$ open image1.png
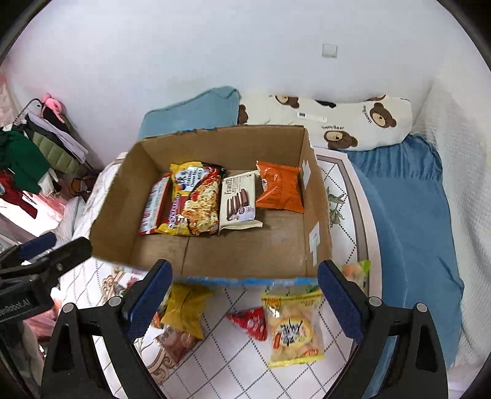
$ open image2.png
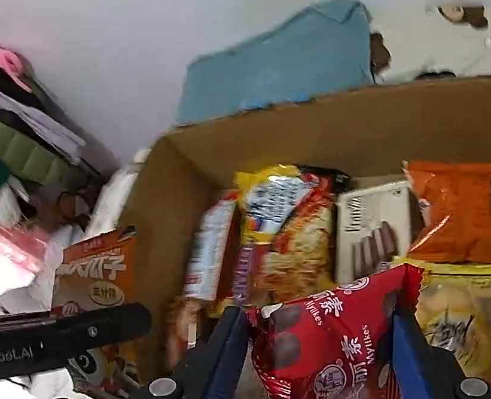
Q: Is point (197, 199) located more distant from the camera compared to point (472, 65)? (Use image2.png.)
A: No
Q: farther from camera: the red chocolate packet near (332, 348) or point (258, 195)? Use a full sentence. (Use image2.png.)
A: Comparing point (258, 195) and the red chocolate packet near (332, 348), the more distant object is point (258, 195).
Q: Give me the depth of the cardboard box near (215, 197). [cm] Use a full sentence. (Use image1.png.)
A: The cardboard box near (215, 197) lies at roughly 30.1 centimetres from the camera.
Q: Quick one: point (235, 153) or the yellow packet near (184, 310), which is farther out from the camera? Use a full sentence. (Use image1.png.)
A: Of the yellow packet near (184, 310) and point (235, 153), the more remote from the camera is point (235, 153).
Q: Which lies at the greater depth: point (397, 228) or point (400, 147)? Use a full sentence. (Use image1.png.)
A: Comparing how far point (397, 228) and point (400, 147) are from the camera, the farther is point (400, 147).
